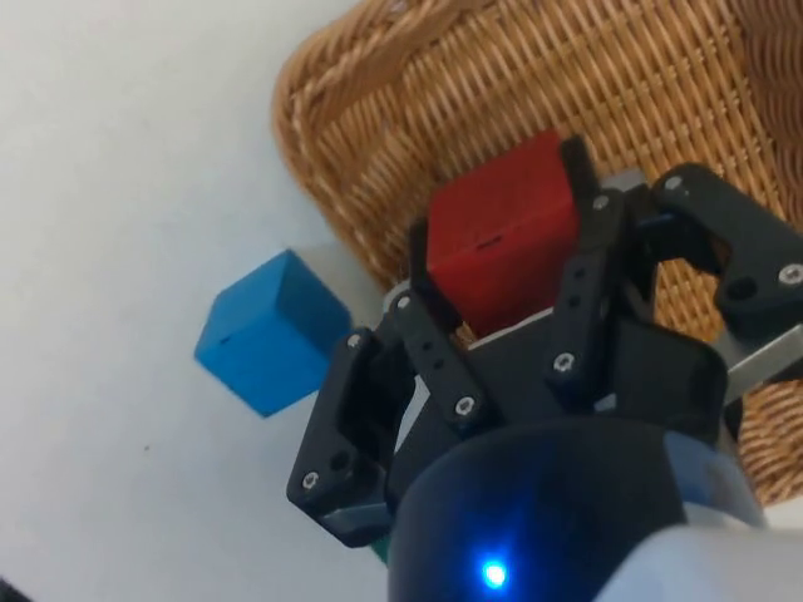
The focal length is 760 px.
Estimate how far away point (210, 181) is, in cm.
34.9
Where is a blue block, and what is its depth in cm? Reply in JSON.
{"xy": [274, 326], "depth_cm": 33.5}
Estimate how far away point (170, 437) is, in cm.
45.0
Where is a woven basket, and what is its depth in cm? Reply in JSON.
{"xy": [408, 93], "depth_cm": 30.6}
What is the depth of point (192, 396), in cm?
43.0
